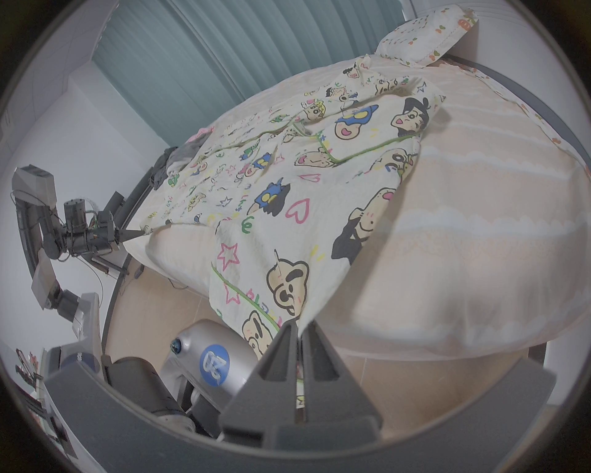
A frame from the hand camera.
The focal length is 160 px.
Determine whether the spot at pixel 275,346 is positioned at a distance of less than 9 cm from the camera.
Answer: Yes
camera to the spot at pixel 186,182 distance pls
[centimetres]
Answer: 34.8 cm
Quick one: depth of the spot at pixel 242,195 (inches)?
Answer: 7.6 in
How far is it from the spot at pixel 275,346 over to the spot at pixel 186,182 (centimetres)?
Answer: 43.5 cm
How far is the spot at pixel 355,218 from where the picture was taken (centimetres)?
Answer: 9.6 cm
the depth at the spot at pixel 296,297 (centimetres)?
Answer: 9.4 cm
